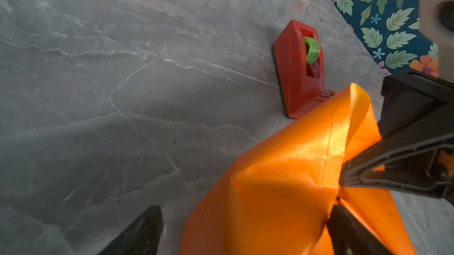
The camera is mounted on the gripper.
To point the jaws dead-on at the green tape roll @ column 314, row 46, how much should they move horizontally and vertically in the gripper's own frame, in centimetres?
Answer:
right 11.2 centimetres, up 2.7 centimetres
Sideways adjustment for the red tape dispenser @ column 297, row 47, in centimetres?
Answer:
right 8.5 centimetres
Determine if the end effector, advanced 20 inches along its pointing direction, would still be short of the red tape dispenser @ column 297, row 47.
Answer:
no
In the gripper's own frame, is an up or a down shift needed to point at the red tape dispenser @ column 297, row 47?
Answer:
up
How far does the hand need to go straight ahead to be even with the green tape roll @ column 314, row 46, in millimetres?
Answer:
about 260 millimetres
